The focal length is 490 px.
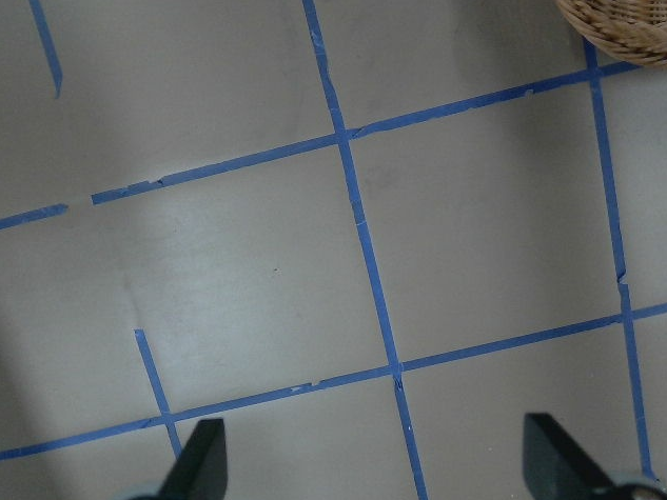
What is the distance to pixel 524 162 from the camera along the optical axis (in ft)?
1.511

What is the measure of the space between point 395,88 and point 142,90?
23.4cm

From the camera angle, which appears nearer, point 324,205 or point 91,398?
point 324,205

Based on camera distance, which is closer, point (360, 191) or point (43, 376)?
point (360, 191)

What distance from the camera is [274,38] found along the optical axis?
1.457ft

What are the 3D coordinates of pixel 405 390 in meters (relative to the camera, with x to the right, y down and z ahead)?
(0.074, 0.145, 0.506)

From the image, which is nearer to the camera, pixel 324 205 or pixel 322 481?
pixel 324 205

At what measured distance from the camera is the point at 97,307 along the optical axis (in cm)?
49.7

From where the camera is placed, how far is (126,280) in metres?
0.490

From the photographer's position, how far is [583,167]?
0.461 meters

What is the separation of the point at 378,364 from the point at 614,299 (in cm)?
24.3

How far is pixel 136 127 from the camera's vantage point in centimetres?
46.1

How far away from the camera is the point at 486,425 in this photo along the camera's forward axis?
512 mm

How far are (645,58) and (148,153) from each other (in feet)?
1.421

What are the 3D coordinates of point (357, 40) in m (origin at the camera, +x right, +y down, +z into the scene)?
(0.022, -0.190, 0.443)

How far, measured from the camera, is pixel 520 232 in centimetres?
47.3

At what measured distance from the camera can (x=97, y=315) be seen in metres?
0.498

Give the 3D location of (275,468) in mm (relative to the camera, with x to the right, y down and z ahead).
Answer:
(-62, 236, 527)

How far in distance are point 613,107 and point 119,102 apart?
1.503 feet

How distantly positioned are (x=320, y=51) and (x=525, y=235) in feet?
0.851

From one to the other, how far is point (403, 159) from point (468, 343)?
19.7cm
